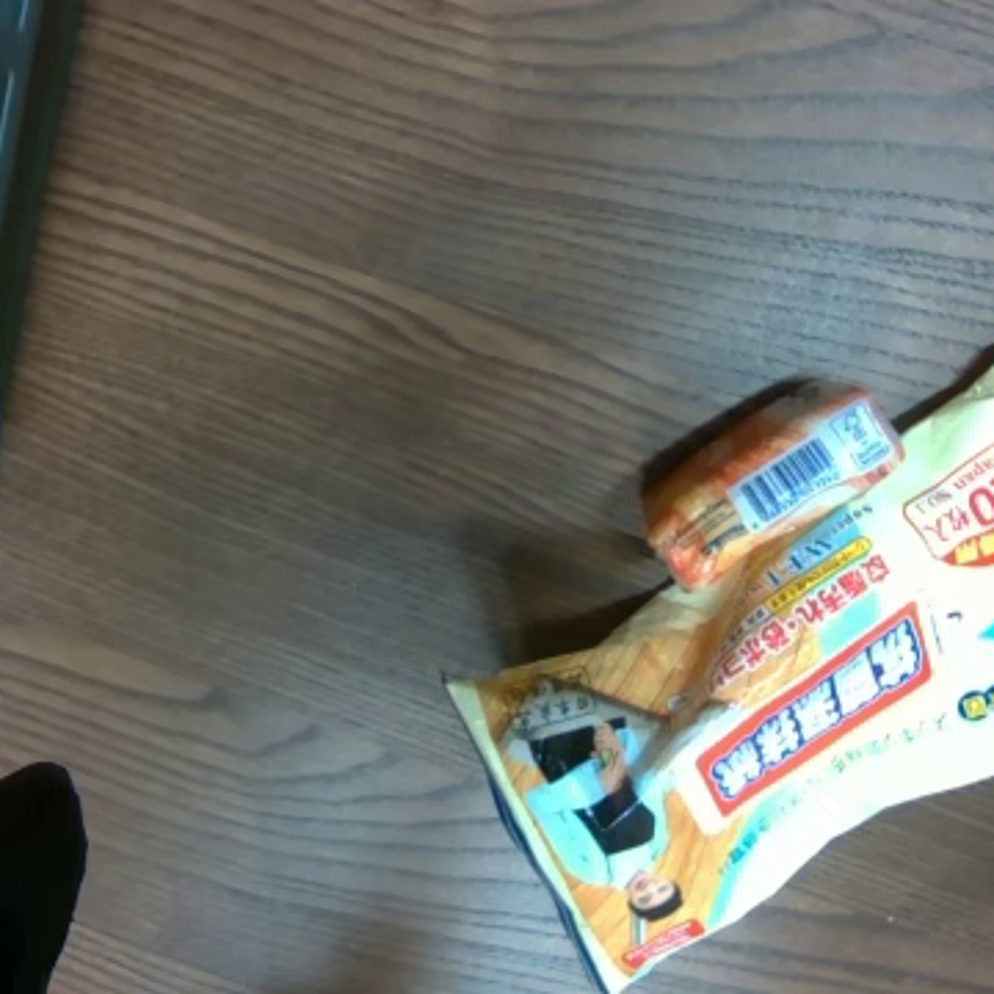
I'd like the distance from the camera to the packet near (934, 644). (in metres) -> Around 0.287 m.
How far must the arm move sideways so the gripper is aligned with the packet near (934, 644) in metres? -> Right: 0.128 m.
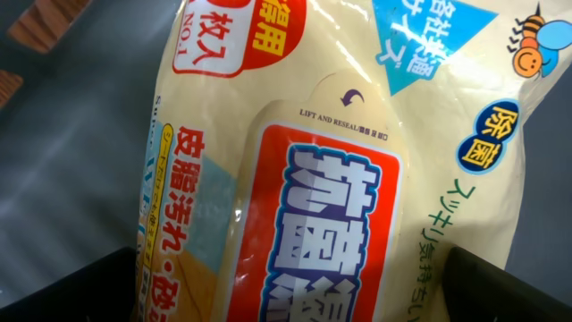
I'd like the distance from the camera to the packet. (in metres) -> Around 0.070 m.
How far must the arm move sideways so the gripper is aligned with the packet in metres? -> Right: 0.015 m.
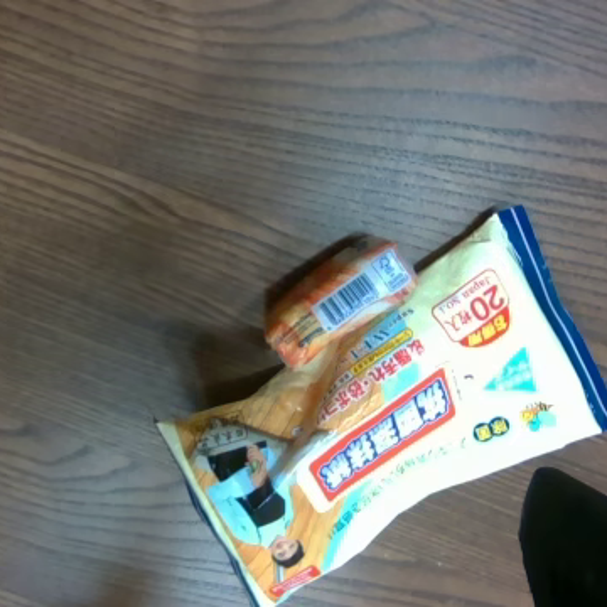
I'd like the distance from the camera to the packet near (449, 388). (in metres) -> Around 0.282 m.
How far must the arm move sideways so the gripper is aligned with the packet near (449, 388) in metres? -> Right: 0.116 m.
